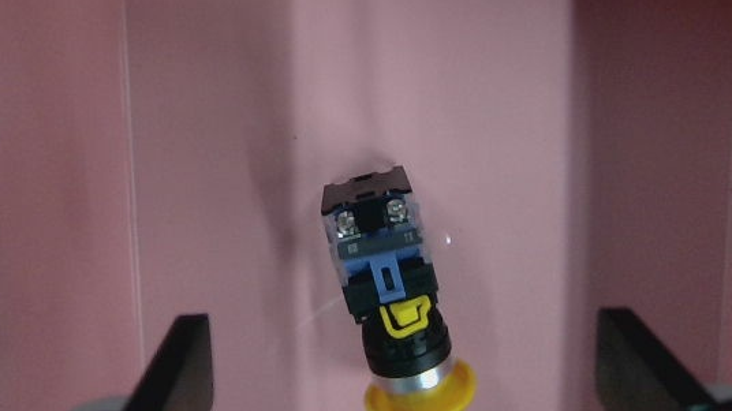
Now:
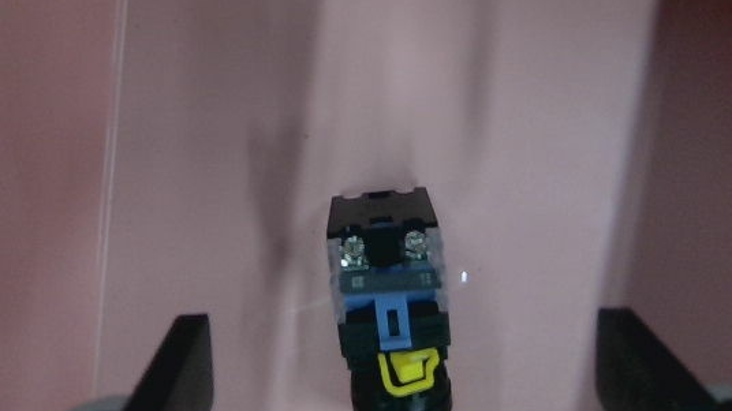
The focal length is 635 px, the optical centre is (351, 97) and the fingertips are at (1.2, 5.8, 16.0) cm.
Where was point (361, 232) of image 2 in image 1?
[349, 207]
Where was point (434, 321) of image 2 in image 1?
[422, 272]
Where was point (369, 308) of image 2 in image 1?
[366, 270]
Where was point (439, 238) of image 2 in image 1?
[415, 202]
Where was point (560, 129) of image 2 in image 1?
[508, 100]
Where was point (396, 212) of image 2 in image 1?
[378, 187]
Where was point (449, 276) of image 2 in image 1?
[431, 236]
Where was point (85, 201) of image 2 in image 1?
[114, 220]
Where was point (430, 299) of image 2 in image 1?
[416, 255]
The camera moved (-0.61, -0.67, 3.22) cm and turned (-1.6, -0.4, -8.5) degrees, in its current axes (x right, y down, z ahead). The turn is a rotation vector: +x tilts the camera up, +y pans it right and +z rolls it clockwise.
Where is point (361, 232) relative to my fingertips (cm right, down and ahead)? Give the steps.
Same point in image 1: (349, 207)
Lens distortion: small
With the camera's turn undone = (349, 207) rotated by (1.6, 0.4, 8.5) degrees = (339, 188)
Shift in y = 188 − 232 = -44 px
Pixels from centre = 188 − 97 = 91 px
Depth = (focal length × move down − pixels from centre × move ahead) / shift = (635 × (-0.67) − 91 × 3.22) / (-44) = (-425.45 − 293.02) / (-44) = -718.47 / (-44) = 16.3 cm
Right of the camera = (x − centre x) × depth / focal length = (361 − 351) × 16.3 / 635 = 0.3 cm
Down from the camera = (y − centre y) × depth / focal length = (232 − 97) × 16.3 / 635 = 3.5 cm
Offset = (right, down, depth) − fingertips = (0.3, 3.5, 16.3) − (1.2, 5.8, 16.0) = (-0.9, -2.3, 0.3) cm
Between the fingers? no
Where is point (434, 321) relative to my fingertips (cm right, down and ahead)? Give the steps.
Same point in image 1: (422, 272)
Lens distortion: small
With the camera's turn undone = (422, 272) rotated by (1.6, 0.4, 8.5) degrees = (401, 262)
Shift in y = 262 − 321 = -59 px
Pixels from centre = 262 − 97 = 165 px
Depth = (focal length × move down − pixels from centre × move ahead) / shift = (635 × (-0.67) − 165 × 3.22) / (-59) = (-425.45 − 531.3) / (-59) = -956.75 / (-59) = 16.2 cm
Right of the camera = (x − centre x) × depth / focal length = (434 − 351) × 16.2 / 635 = 2.1 cm
Down from the camera = (y − centre y) × depth / focal length = (321 − 97) × 16.2 / 635 = 5.7 cm
Offset = (right, down, depth) − fingertips = (2.1, 5.7, 16.2) − (1.2, 5.8, 16.0) = (0.9, -0.1, 0.2) cm
Between the fingers? yes
